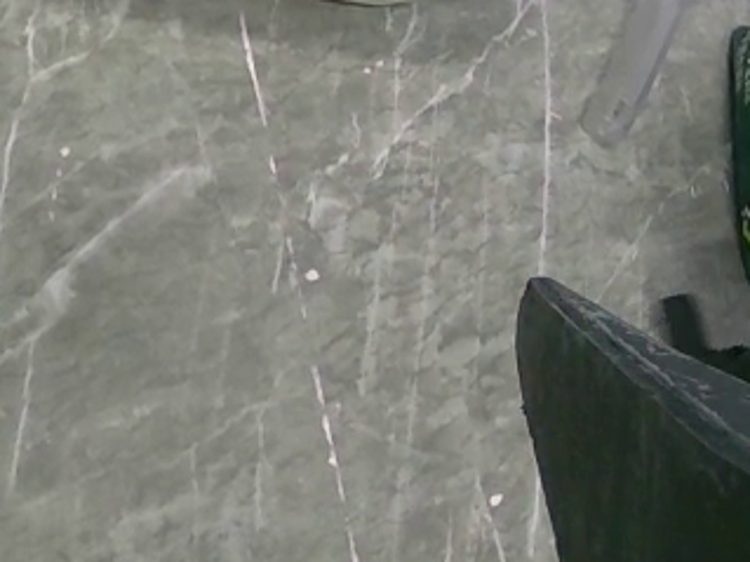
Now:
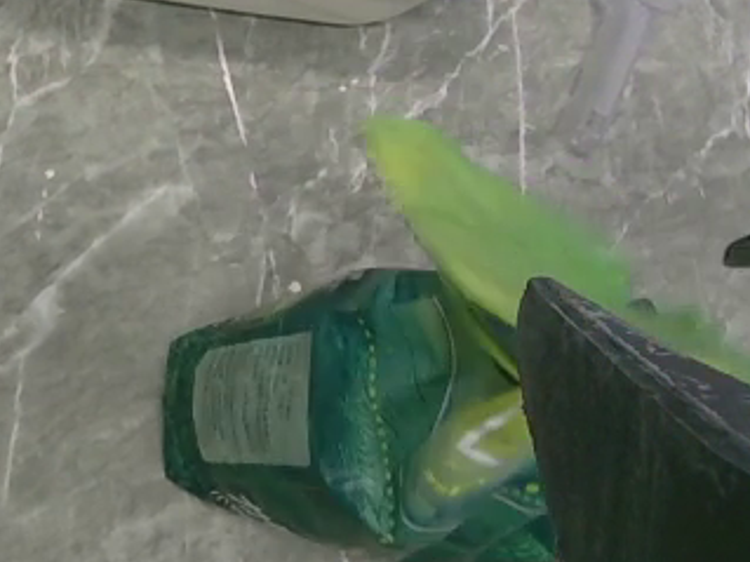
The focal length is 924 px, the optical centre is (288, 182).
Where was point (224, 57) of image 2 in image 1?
[247, 35]
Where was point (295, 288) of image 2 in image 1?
[312, 276]
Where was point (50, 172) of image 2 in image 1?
[65, 151]
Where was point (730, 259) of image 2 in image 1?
moved
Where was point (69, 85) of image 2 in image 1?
[86, 60]
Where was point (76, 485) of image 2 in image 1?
[84, 473]
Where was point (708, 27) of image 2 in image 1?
[740, 16]
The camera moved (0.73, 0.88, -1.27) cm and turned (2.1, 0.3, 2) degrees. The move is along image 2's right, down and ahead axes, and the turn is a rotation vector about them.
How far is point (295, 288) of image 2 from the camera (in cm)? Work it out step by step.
In image 1: (312, 276)
Lens distortion: small
Without the rotation = (312, 276) rotated by (-2.1, -0.3, -2) degrees = (311, 310)
Parallax in y = 310 − 288 = 22 px
Pixels from centre = 310 − 182 = 128 px
Depth = (focal length × move down − pixels from centre × move ahead) ÷ parallax = (924 × 0.88 − 128 × (-1.27)) ÷ 22 = (813.12 − (-162.56)) ÷ 22 = 975.68 ÷ 22 = 44.3 cm
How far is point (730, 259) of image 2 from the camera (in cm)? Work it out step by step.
In image 1: it moved, so can't triangulate
Estimated depth ≈ 29.2 cm
